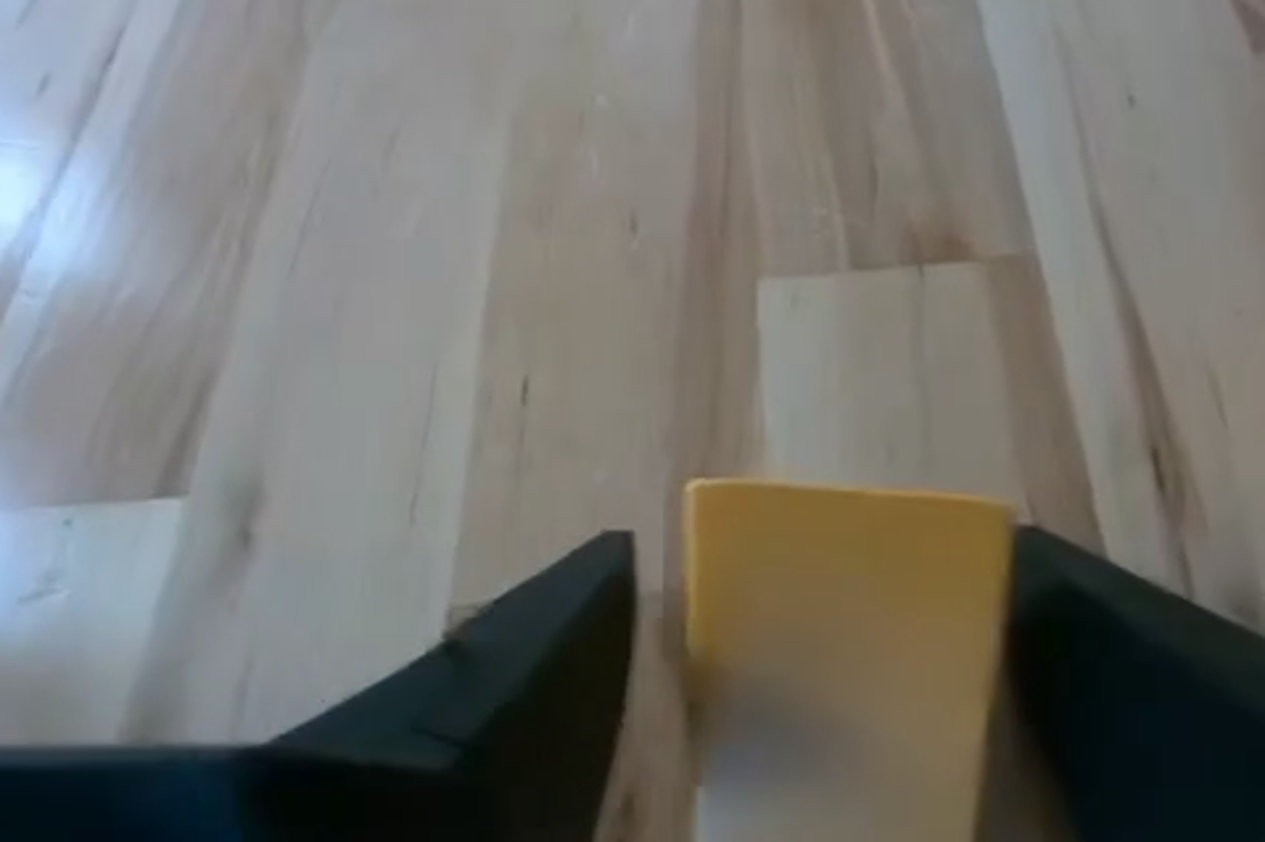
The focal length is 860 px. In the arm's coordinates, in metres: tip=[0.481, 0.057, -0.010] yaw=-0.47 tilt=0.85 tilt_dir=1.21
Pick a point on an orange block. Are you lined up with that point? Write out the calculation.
Orange block: at (846, 655)
Spot straight below the gripper: (832, 574)
Gap right in the picture ≈ 0.001 m
Gap up in the picture ≈ -0.015 m
Picture right, in the arm's axes = (cos(yaw), sin(yaw)) = (cos(-0.47), sin(-0.47)) = (0.892, -0.453)
Picture up, in the arm's axes = (-sin(yaw), cos(yaw)) = (0.453, 0.892)
Move = gap right * picture right + gap up * picture up = 0.001 * (0.892, -0.453) + (-0.015) * (0.453, 0.892) = (-0.006, -0.014) m
New position = tip + move = (0.481, 0.057) + (-0.006, -0.014) = (0.475, 0.043) m
Length of the move = sqrt((-0.006)^2 + (-0.014)^2) = 0.015 m
Lined up (within 0.02 m)? 0.015 < 0.02, so yes
